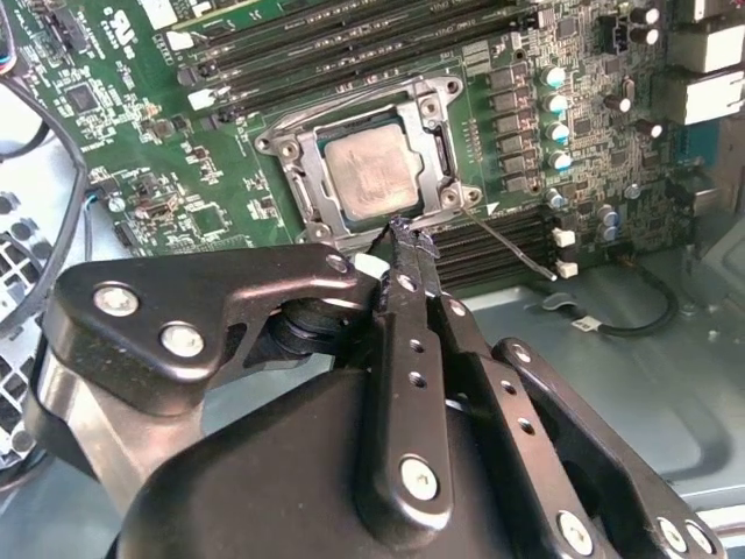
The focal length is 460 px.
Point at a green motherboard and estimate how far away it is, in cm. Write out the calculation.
Location: (254, 122)
Edges: (72, 133), (716, 133)
Span in pixels = 716 − 72 = 644 px
Physical span ≈ 30.9 cm
Depth = focal length × physical span ÷ span in pixels = 460 × 30.9 ÷ 644 = 22.1 cm
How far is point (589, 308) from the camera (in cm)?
24.3
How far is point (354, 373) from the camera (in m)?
0.087
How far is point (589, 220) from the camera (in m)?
0.250
